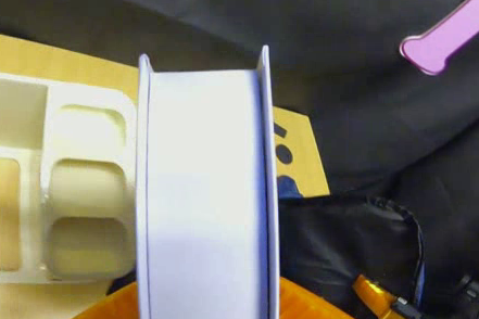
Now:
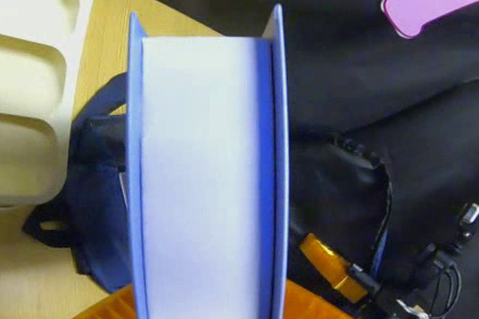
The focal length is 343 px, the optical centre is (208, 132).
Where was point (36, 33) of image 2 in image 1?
[98, 153]
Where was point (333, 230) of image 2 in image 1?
[379, 273]
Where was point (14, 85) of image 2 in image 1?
[88, 192]
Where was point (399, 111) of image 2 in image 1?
[446, 142]
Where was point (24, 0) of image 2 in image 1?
[81, 121]
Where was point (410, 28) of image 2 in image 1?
[434, 65]
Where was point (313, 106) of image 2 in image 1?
[363, 153]
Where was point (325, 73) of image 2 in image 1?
[366, 121]
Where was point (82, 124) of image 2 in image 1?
hidden
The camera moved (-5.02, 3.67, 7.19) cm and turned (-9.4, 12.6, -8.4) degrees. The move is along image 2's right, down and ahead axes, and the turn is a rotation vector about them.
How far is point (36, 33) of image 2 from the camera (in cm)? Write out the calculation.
Same point in image 1: (98, 153)
Lens distortion: too large to triangulate
Estimated depth ≈ 25.0 cm
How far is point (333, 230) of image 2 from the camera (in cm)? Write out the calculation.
Same point in image 1: (379, 273)
Lens distortion: too large to triangulate
Estimated depth ≈ 38.8 cm
